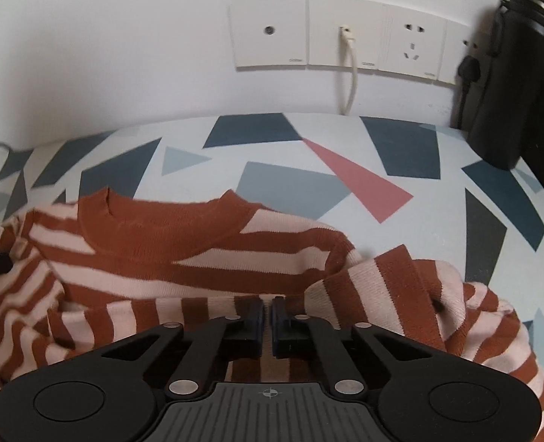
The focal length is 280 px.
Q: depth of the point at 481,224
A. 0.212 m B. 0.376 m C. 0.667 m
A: A
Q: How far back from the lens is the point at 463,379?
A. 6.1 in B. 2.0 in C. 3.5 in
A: B
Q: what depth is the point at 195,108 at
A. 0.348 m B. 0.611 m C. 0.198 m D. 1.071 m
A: A
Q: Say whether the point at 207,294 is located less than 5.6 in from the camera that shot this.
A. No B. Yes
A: A
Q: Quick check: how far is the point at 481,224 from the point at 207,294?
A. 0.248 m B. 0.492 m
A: A
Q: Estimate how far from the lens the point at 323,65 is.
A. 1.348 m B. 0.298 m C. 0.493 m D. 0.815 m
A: B
